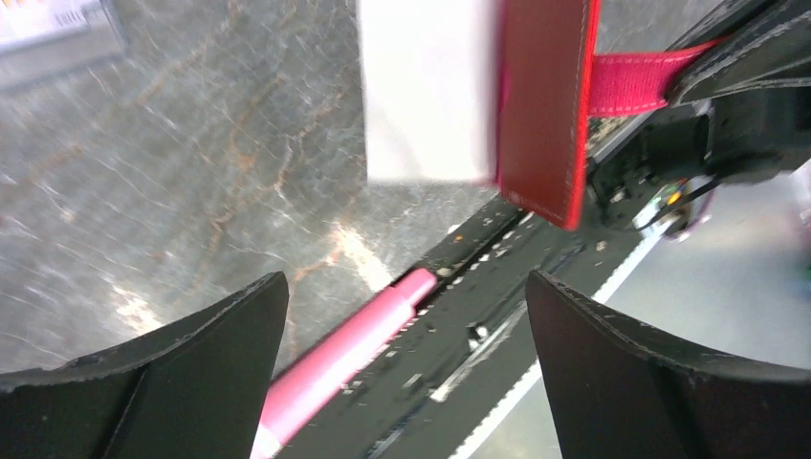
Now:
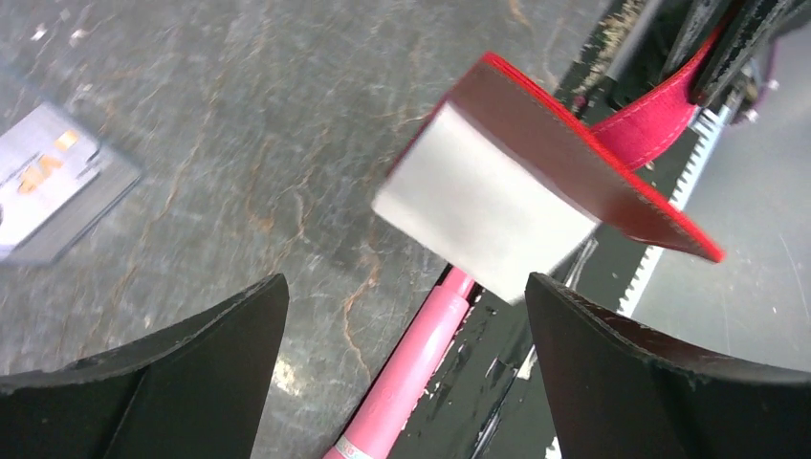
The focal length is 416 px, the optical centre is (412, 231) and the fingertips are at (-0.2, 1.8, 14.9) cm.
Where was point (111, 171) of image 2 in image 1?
[97, 33]
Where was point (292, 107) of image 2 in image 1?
[316, 57]
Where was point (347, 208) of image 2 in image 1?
[333, 180]
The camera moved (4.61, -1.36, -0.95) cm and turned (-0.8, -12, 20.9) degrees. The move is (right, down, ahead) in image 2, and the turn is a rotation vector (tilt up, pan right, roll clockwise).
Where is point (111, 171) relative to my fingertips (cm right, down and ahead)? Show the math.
In image 1: (97, 33)
Lens distortion: small
With the camera's turn undone = (97, 33) rotated by (0.8, 12, -20.9) degrees = (172, 148)
Shift in x = 172 - 111 = 61 px
Pixels from centre = 172 - 412 = -240 px
Depth = (focal length * move right - pixels from centre * move ahead) / shift = (416 * 4.61 - (-240) * (-0.95)) / 61 = (1917.76 - 228) / 61 = 1689.76 / 61 = 27.7 cm
Right of the camera: about -20.3 cm
Down from the camera: about -4.0 cm
From the fingertips = (right, down, depth) - fingertips = (-20.3, -4.0, 27.7) - (-0.2, 1.8, 14.9) = (-20.1, -5.8, 12.8) cm
Between the fingers? no
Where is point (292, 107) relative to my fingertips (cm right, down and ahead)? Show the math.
In image 1: (316, 57)
Lens distortion: small
With the camera's turn undone = (316, 57) rotated by (0.8, 12, -20.9) degrees = (348, 86)
Shift in x = 348 - 292 = 56 px
Pixels from centre = 348 - 412 = -64 px
Depth = (focal length * move right - pixels from centre * move ahead) / shift = (416 * 4.61 - (-64) * (-0.95)) / 56 = (1917.76 - 60.8) / 56 = 1856.96 / 56 = 33.2 cm
Right of the camera: about -9.7 cm
Down from the camera: about -10.0 cm
From the fingertips = (right, down, depth) - fingertips = (-9.7, -10.0, 33.2) - (-0.2, 1.8, 14.9) = (-9.5, -11.8, 18.3) cm
Between the fingers? no
